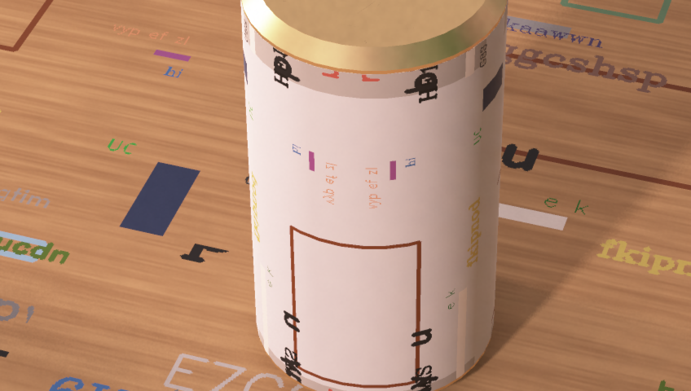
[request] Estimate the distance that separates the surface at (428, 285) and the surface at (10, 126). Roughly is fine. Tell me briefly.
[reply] Estimated: 18 cm.
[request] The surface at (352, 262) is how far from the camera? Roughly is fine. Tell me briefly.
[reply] Around 60 cm.
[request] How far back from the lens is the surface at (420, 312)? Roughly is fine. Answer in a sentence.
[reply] It's 61 cm away.
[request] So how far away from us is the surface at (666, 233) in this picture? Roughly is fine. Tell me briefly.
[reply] Approximately 69 cm.
